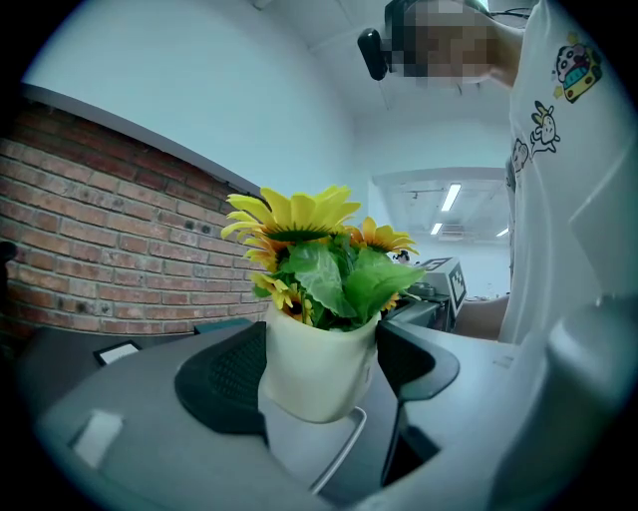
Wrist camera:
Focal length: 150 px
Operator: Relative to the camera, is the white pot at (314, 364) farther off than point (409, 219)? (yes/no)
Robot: no
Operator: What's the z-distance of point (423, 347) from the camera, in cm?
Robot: ~6.3 cm
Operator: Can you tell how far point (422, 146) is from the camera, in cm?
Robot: ~118.1 cm
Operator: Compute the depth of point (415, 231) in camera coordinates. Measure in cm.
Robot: ~500.1 cm
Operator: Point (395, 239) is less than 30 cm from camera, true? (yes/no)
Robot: yes
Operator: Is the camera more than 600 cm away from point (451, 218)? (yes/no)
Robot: no
